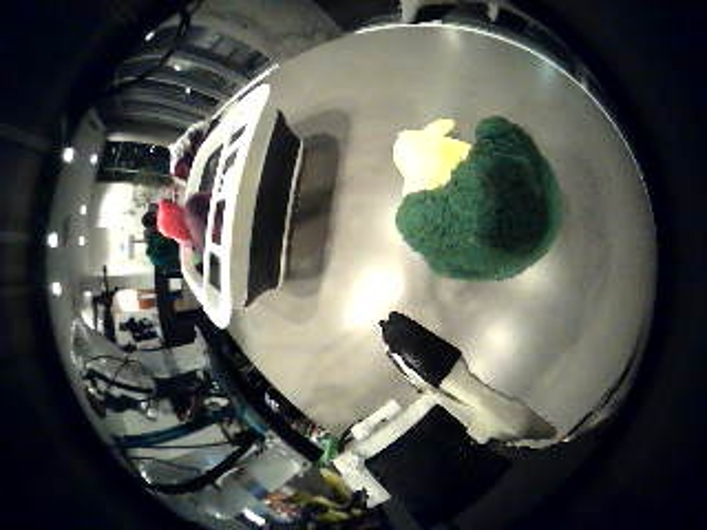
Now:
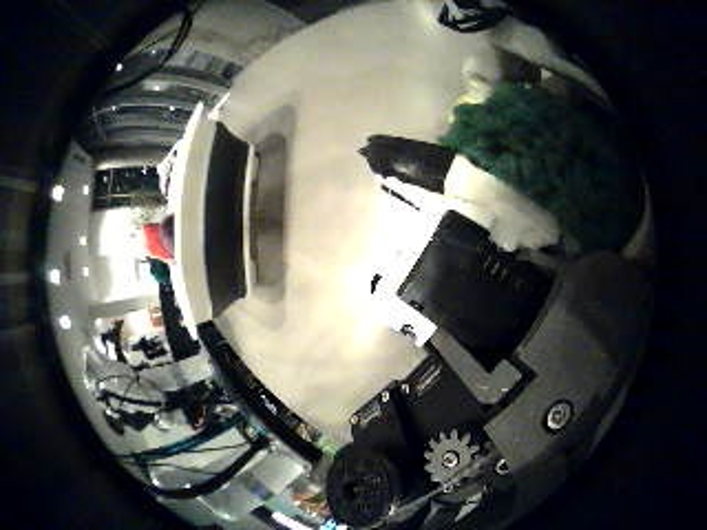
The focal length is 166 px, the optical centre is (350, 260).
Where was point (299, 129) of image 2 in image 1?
[351, 133]
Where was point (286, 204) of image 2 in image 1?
[333, 203]
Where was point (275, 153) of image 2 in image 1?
[321, 152]
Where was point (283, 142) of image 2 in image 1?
[334, 143]
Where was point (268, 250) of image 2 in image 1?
[303, 244]
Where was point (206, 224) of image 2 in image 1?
[257, 208]
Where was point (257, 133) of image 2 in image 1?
[301, 129]
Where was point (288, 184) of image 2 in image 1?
[337, 185]
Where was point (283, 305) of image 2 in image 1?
[315, 299]
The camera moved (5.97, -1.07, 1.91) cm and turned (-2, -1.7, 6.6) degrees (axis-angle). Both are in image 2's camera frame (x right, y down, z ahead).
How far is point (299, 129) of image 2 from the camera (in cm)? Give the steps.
Same point in image 1: (351, 133)
Lens distortion: too large to triangulate
Depth by eye ≈ 18.6 cm
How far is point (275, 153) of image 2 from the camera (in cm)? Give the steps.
Same point in image 1: (321, 152)
Lens distortion: too large to triangulate
Depth by eye ≈ 21.4 cm
